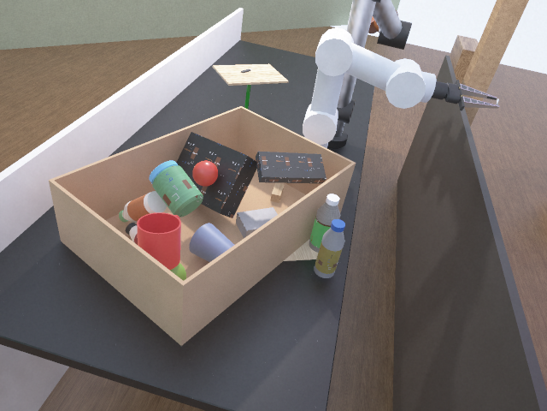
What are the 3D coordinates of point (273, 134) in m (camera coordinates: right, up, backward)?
(-0.001, 0.207, -1.262)

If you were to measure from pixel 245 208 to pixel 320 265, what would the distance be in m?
0.286

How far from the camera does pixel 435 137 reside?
6.190 feet

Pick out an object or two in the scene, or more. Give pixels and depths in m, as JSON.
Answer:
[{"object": "bottle", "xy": [324, 220], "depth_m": 1.035}, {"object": "block", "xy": [277, 193], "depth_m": 1.223}, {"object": "box", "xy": [290, 168], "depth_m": 1.100}]

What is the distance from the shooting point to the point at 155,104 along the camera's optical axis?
151.6 centimetres

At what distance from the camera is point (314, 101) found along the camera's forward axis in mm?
1236

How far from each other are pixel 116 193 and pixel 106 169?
81mm

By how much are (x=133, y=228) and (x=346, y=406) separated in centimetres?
92.7

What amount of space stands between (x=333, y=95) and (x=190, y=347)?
2.499 feet

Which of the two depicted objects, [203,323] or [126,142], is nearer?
[203,323]

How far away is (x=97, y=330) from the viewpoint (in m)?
0.832

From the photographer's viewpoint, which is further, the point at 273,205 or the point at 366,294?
the point at 366,294

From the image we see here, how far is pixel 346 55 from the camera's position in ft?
3.676

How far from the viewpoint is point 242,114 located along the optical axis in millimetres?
1305

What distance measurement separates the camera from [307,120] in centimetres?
124.4

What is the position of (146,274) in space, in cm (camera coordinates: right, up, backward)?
(-23.2, -12.6, -79.7)

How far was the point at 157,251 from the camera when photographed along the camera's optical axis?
0.828 metres
